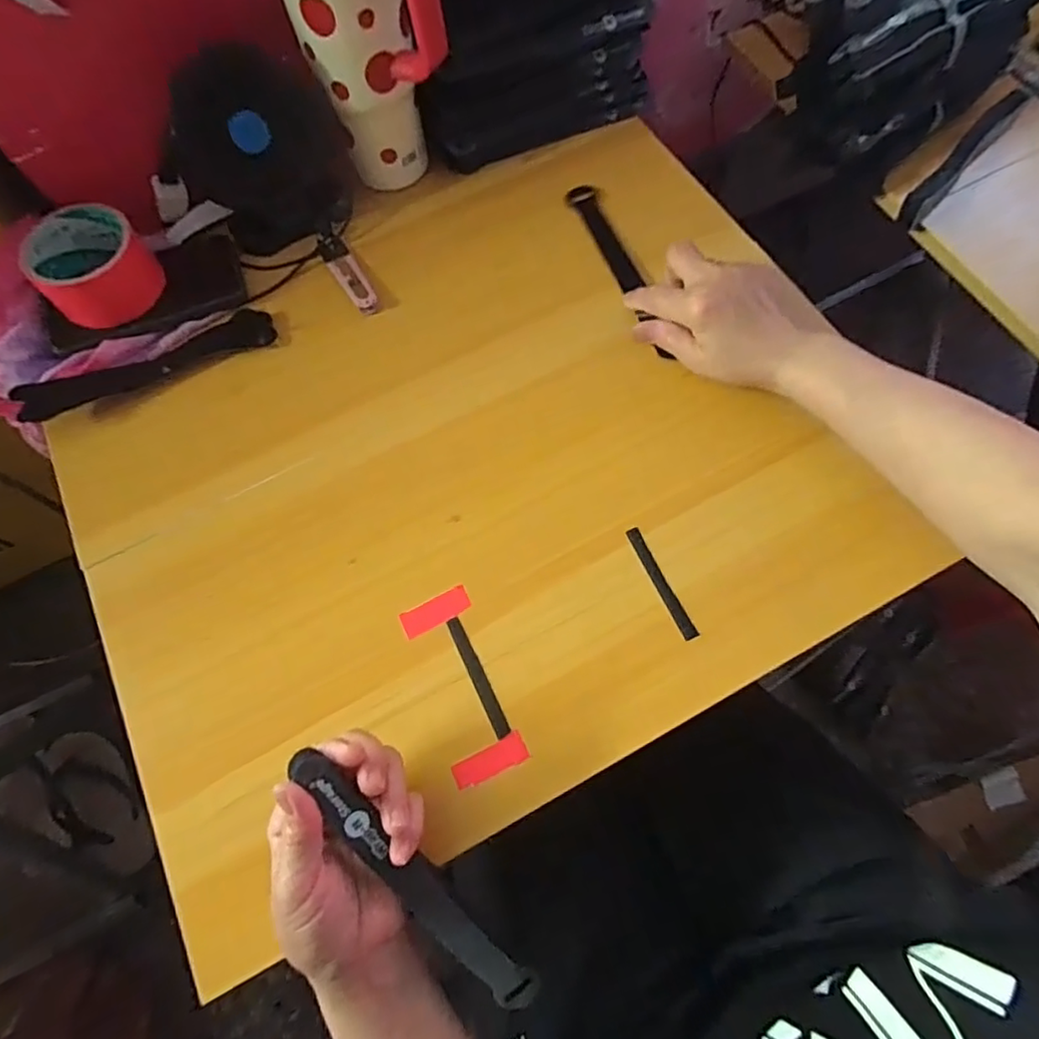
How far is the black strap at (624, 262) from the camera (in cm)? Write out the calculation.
Opposite edges: (572, 190), (674, 359)
Real span ≈ 16.8 cm
Span in the image = √((674 − 572)² + (359 − 190)²) = 197 px
Focal length ≈ 600 px
Depth = focal length × real span / span in the image = 600 × 16.8 / 197 = 51.2 cm
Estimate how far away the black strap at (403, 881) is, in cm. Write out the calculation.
Opposite edges: (296, 752), (526, 1007)
Real span ≈ 19.1 cm
Span in the image = √((526 − 296)² + (1007 − 752)²) = 343 px
Depth = focal length × real span / span in the image = 600 × 19.1 / 343 = 33.4 cm
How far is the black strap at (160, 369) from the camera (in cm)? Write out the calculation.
Opposite edges: (20, 407), (273, 321)
Real span ≈ 22.0 cm
Span in the image = √((273 − 20)² + (407 − 321)²) = 267 px
Depth = focal length × real span / span in the image = 600 × 22.0 / 267 = 49.4 cm
